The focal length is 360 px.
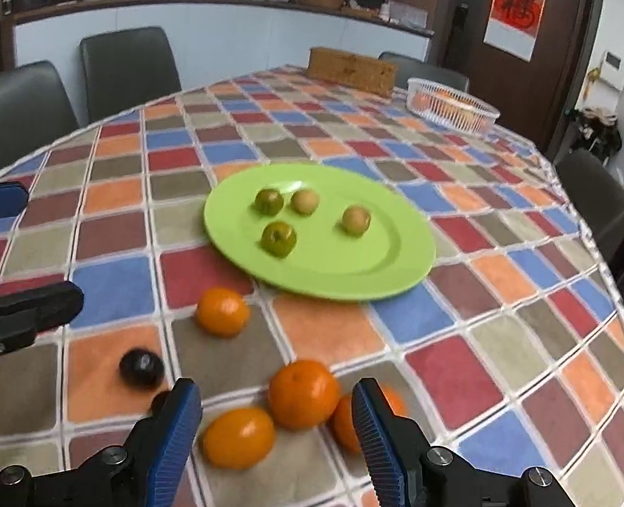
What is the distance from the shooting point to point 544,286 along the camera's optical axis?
364 mm

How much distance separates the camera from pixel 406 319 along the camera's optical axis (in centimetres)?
28.1

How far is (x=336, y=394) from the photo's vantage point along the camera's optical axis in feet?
0.611

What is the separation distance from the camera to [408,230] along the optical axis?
357 millimetres

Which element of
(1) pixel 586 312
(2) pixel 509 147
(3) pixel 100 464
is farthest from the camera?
(2) pixel 509 147

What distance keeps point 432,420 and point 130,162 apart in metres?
0.439

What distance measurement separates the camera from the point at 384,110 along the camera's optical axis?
82.0cm

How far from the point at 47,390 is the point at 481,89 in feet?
8.473

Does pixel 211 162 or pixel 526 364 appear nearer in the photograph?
pixel 526 364

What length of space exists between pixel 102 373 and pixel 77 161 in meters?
0.350

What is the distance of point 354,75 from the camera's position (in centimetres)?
94.5

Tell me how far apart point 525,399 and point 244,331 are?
0.226m

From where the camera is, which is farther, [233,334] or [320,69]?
[320,69]

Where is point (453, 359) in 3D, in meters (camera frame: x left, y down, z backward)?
(-0.111, 0.078, -0.256)

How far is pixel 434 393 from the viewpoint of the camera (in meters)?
0.229

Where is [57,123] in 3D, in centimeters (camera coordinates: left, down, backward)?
(62.8, -35.0, -71.3)

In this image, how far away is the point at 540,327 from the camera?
0.306 m

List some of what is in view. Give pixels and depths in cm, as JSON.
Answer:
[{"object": "wicker box", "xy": [353, 69], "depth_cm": 93.9}, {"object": "green plate", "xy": [400, 260], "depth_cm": 31.8}, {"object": "dark plum", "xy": [142, 369], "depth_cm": 18.0}]
